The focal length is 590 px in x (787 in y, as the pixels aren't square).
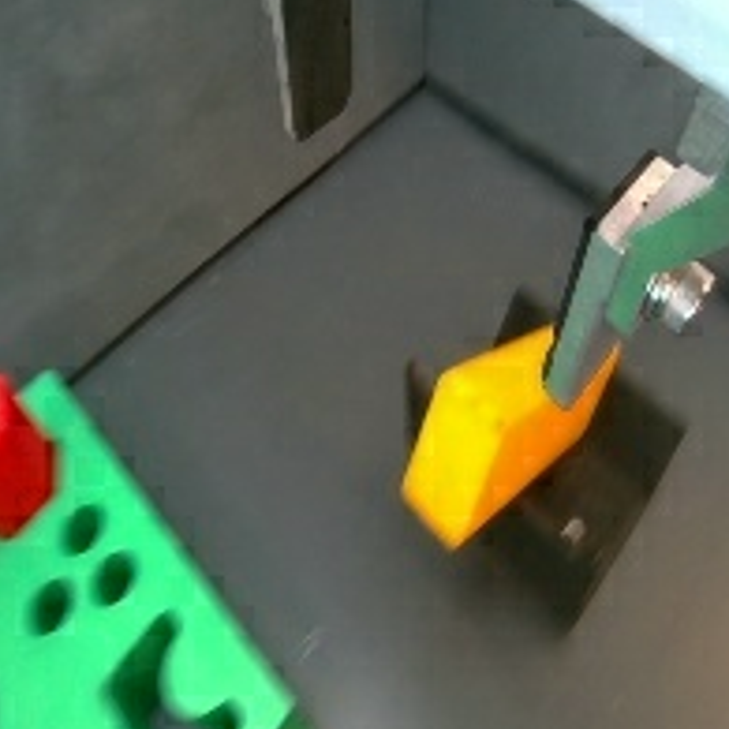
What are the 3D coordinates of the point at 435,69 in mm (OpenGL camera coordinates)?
(67, 208, -541)

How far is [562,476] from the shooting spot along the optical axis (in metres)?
0.349

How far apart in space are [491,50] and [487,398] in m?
0.353

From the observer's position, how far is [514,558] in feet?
1.062

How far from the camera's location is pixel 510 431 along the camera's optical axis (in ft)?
0.757

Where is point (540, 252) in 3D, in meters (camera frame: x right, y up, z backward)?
(0.135, 0.065, -0.442)

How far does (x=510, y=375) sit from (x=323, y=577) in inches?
6.14

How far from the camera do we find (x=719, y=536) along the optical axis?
327 millimetres

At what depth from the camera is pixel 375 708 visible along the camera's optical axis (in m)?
0.311

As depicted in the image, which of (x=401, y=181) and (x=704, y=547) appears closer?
(x=704, y=547)

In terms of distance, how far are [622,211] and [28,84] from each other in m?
0.433

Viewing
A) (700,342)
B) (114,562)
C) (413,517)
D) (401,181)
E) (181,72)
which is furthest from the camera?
(401,181)

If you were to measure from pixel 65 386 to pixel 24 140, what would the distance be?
132mm

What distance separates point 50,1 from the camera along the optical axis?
0.414m

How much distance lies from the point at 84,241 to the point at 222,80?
14.1cm

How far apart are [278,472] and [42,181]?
0.229m

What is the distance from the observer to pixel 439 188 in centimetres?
48.6

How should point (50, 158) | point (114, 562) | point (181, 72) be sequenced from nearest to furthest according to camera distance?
point (114, 562) → point (50, 158) → point (181, 72)

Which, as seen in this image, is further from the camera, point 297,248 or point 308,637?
point 297,248

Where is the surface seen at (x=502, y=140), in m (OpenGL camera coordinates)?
(0.122, 0.148, -0.506)

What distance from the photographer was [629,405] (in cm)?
33.9

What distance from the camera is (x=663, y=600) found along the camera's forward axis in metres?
0.316

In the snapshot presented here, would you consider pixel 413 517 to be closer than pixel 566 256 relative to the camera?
Yes
